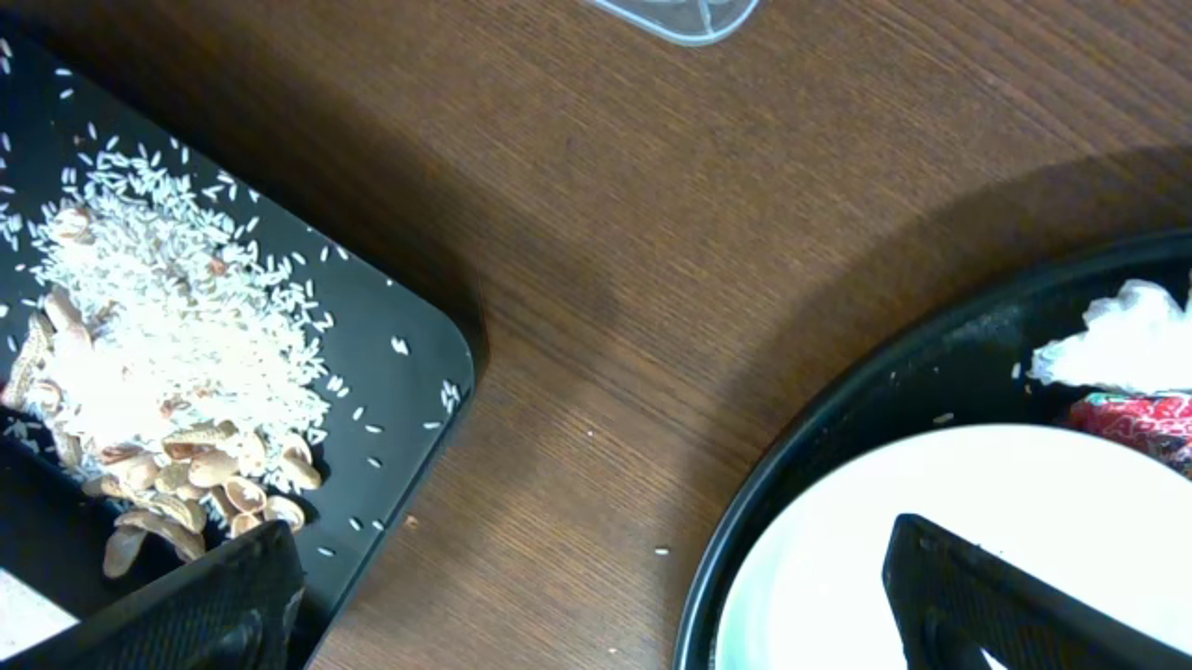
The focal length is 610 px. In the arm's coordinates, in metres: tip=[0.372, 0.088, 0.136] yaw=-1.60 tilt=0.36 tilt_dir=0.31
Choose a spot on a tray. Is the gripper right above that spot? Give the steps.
Tray: at (51, 101)
Spot straight below the gripper: (640, 380)
Gap right in the picture ≈ -0.240 m
Gap up in the picture ≈ 0.109 m
Picture right, in the arm's axes = (cos(yaw), sin(yaw)) = (cos(-1.60), sin(-1.60)) = (-0.029, -1.000)
Picture up, in the arm's axes = (-sin(yaw), cos(yaw)) = (1.000, -0.029)
Move = gap right * picture right + gap up * picture up = -0.240 * (-0.029, -1.000) + 0.109 * (1.000, -0.029) = (0.116, 0.237) m
Goal = tip + move = (0.372, 0.088) + (0.116, 0.237) = (0.488, 0.325) m
Distance to move = sqrt(0.116^2 + 0.237^2) = 0.264 m
Lined up (within 0.02 m)? 0.264 >= 0.02, so no
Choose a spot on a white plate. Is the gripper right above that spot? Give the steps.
White plate: at (1053, 495)
Spot straight below the gripper: (640, 380)
Gap right in the picture ≈ 0.149 m
Gap up in the picture ≈ -0.037 m
Picture right, in the arm's axes = (cos(yaw), sin(yaw)) = (cos(-1.60), sin(-1.60)) = (-0.029, -1.000)
Picture up, in the arm's axes = (-sin(yaw), cos(yaw)) = (1.000, -0.029)
Move = gap right * picture right + gap up * picture up = 0.149 * (-0.029, -1.000) + (-0.037) * (1.000, -0.029) = (-0.041, -0.148) m
Goal = tip + move = (0.372, 0.088) + (-0.041, -0.148) = (0.331, -0.060) m
Distance to move = sqrt((-0.041)^2 + (-0.148)^2) = 0.154 m
Lined up (within 0.02 m)? 0.154 >= 0.02, so no
